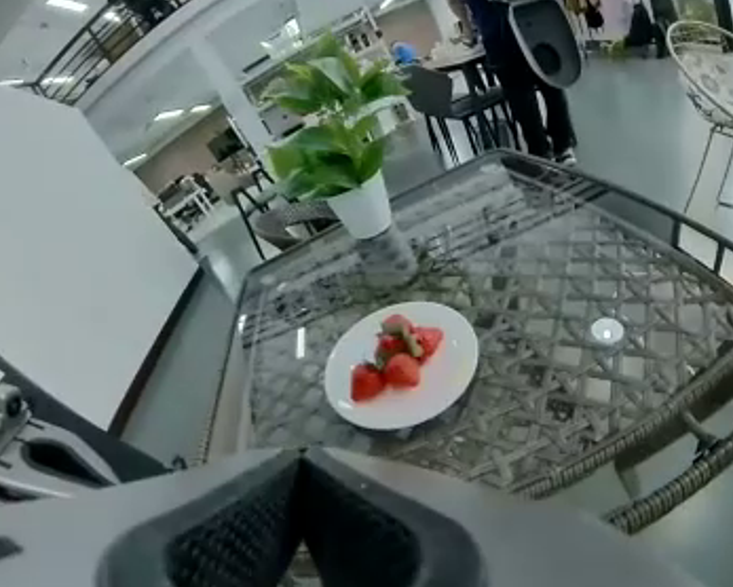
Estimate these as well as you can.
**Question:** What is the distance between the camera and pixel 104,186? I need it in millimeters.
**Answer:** From the lens, pixel 104,186 is about 2002 mm away.

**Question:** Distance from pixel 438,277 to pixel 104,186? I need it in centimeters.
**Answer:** The vector from pixel 104,186 to pixel 438,277 has a length of 284.7 cm.

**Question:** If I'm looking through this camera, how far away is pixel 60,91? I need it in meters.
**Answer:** Pixel 60,91 sits 2.833 m from the camera.

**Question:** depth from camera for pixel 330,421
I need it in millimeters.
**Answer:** Measured from the camera, pixel 330,421 is 307 mm away.

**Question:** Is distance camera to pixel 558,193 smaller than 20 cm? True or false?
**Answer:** false

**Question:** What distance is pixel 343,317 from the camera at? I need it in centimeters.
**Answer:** Pixel 343,317 has a depth from the camera of 43.1 cm.

